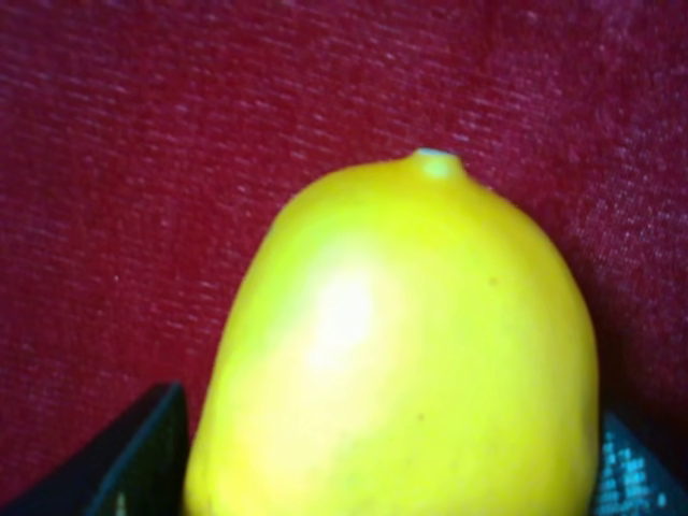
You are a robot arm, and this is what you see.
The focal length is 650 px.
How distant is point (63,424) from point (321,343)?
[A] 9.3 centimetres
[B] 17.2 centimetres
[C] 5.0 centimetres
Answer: [A]
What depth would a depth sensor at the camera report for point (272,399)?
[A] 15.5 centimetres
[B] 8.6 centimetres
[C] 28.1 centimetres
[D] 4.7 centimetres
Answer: [B]
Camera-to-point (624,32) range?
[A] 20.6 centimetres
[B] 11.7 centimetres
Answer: [B]
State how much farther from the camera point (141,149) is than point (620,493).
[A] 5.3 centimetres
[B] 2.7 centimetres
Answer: [B]
